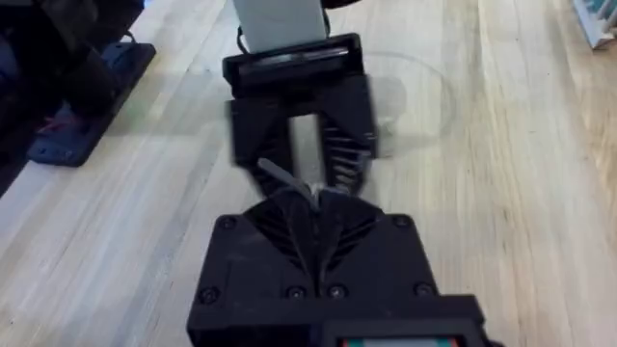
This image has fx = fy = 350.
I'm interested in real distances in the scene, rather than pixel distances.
- Let me check the distance from pixel (522, 27) to pixel (136, 70). Reply in plain English.
- Looks like 0.494 m.
- Tell me the distance from the viewpoint to pixel (293, 65). Reply in plain English.
- 0.244 m, roughly.
- 0.3 m: is pixel (127, 171) farther than that from the camera? (Y/N)
- Y
- So how far away from us is pixel (48, 148) in this picture? Reply in plain English.
- I'd estimate 0.397 m.
- how far apart pixel (127, 171) and pixel (48, 148)
Reply in plain English.
- 0.103 m
